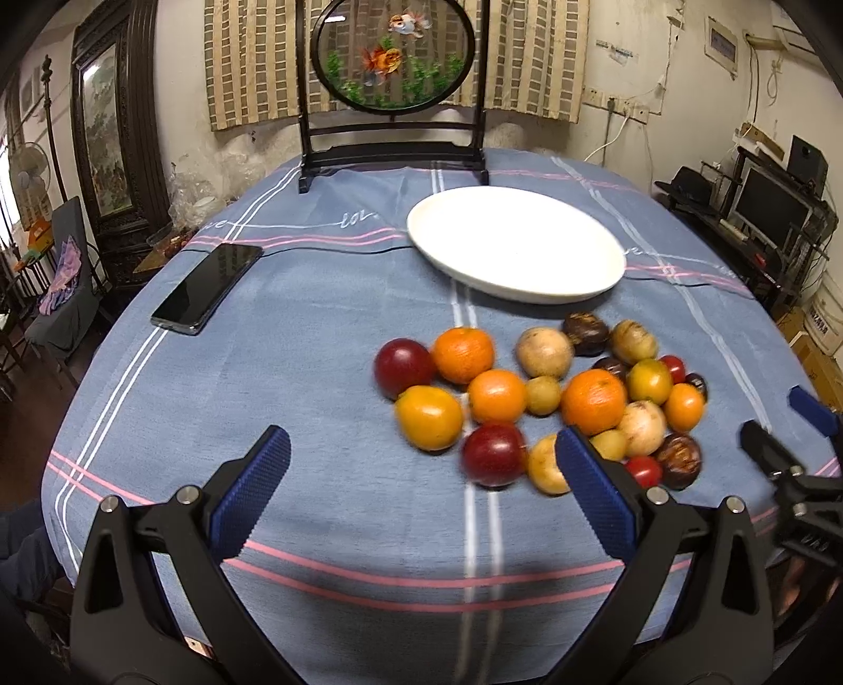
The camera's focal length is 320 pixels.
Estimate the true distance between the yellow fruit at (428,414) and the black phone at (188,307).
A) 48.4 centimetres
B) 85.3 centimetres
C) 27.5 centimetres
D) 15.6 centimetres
C) 27.5 centimetres
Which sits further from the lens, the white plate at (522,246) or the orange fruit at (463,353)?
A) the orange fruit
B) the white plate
B) the white plate
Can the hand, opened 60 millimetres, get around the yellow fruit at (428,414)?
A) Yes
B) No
A) Yes
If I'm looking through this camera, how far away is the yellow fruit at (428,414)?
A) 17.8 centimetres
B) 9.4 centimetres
A) 17.8 centimetres
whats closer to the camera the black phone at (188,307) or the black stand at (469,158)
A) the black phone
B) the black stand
A) the black phone
